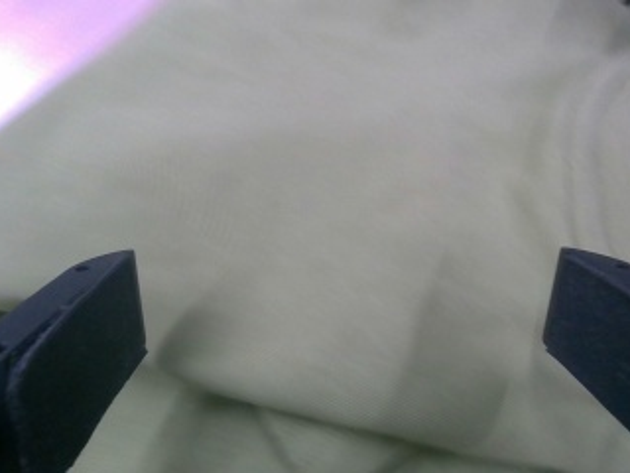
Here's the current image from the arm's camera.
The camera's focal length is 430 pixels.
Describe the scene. A pale grey-green fabric with soft folds fills most of the view. Two dark gripper fingers reach in from the left and right edges. A bright pinkish-purple area shows in the top left corner.
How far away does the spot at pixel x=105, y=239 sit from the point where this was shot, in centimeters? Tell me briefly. Roughly 14.1 centimetres from the viewpoint.
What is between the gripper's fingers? Pale green fabric.
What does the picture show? A close-up of pale green fabric with a dark gripper finger on either side.
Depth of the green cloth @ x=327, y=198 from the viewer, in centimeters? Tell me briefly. About 15.3 centimetres from the camera.
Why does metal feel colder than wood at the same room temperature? Metal conducts heat away from your skin faster than wood does.
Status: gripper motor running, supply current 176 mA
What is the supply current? 176 mA
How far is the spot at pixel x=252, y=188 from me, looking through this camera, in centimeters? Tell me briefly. It's 15.4 centimetres away.
